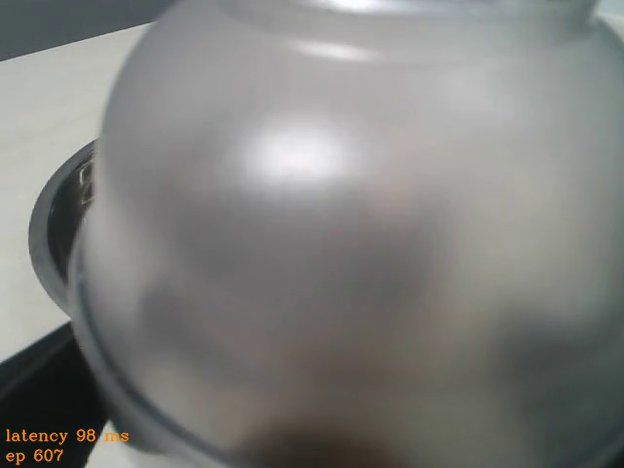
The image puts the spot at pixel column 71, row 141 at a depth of 40.1 centimetres.
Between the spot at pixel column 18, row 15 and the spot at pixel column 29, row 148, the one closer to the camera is the spot at pixel column 29, row 148.
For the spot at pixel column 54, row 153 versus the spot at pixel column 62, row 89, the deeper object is the spot at pixel column 62, row 89.
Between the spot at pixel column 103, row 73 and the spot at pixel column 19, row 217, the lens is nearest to the spot at pixel column 19, row 217.
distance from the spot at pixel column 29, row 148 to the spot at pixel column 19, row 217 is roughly 9.2 centimetres
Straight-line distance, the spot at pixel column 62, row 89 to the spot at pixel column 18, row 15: 43.3 centimetres.
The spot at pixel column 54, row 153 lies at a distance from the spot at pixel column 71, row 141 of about 2.1 centimetres.
